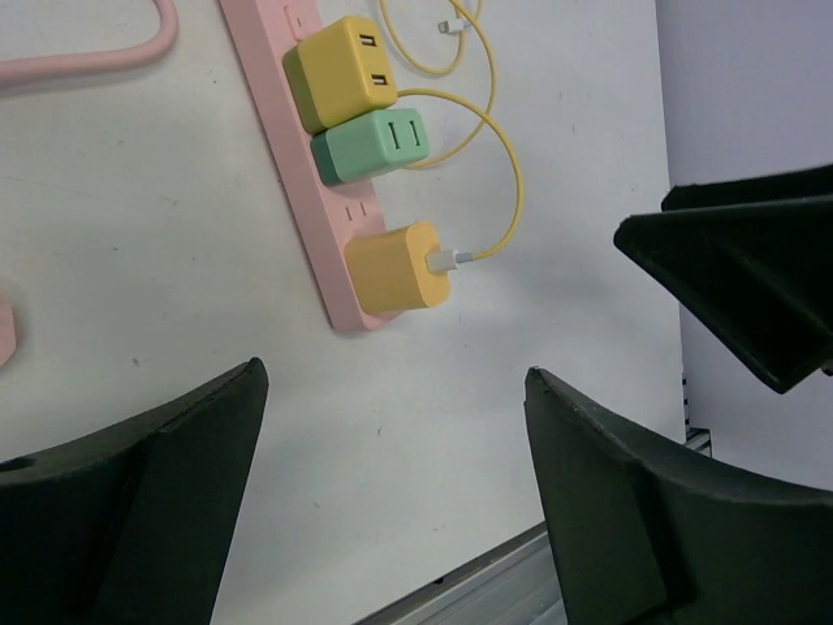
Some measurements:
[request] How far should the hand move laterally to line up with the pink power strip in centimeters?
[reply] left 3.5
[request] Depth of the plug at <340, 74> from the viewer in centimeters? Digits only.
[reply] 23.7
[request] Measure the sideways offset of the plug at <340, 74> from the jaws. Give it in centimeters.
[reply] left 3.1
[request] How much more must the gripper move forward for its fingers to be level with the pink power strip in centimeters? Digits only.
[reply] 13.6
